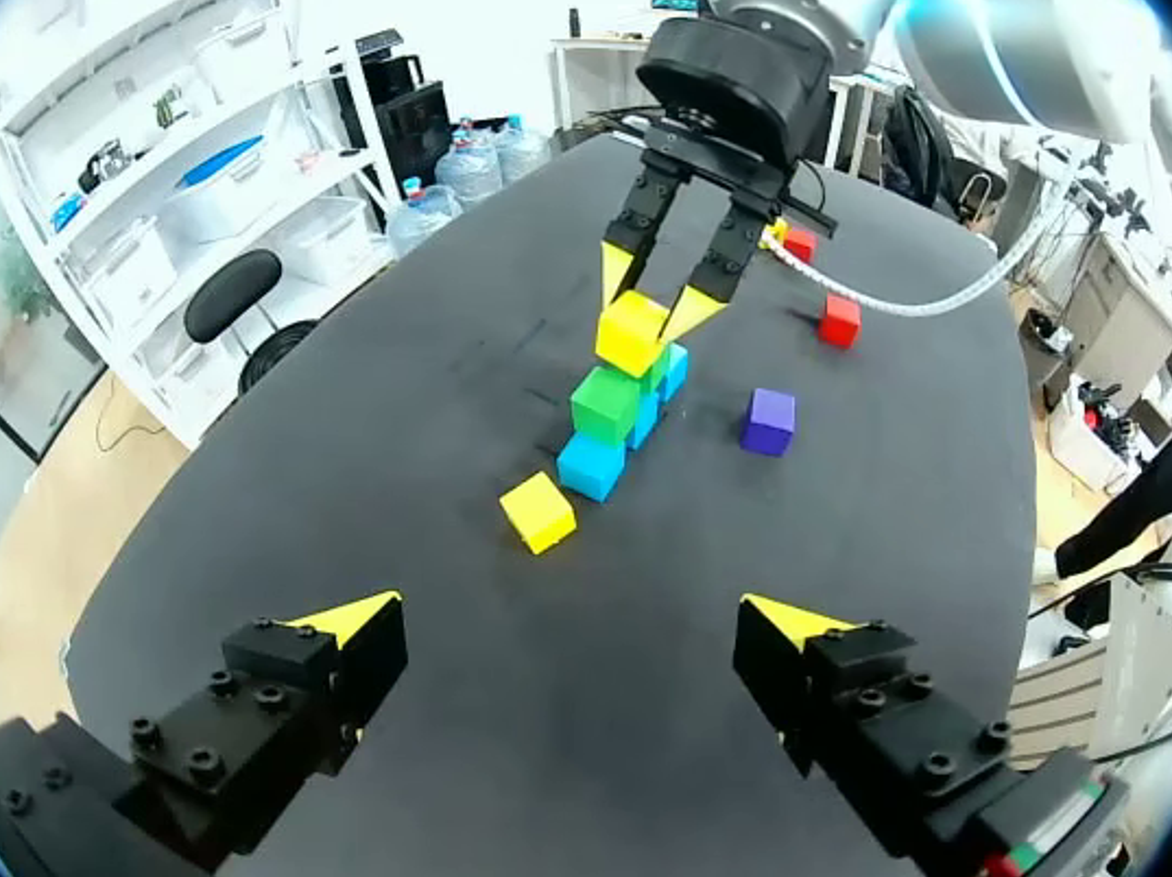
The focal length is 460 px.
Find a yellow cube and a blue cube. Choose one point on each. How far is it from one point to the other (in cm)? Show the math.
Yellow cube: at (540, 511), depth ≈ 24.9 cm
Blue cube: at (588, 465), depth ≈ 26.1 cm
Gap in the image plane ≈ 3.6 cm
Depth gap = 26.1 - 24.9 = 1.2 cm
Distance = √(gap in the image plane² + depth gap²) = √(3.6² + 1.2²) = 3.8 cm
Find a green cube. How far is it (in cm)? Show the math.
Position in the image: (607, 395)
Edges: (577, 390), (633, 418)
Span in the image = √((633 - 577)² + (418 - 390)²) = 63 px
True span ≈ 3.5 cm
Distance from the camera = focal length · true span / span in the image = 460 · 3.5 / 63 = 25.6 cm
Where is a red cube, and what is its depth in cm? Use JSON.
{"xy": [841, 323], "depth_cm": 32.3}
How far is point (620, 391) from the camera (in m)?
0.25
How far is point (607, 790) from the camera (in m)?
0.18
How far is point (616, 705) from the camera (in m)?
0.21
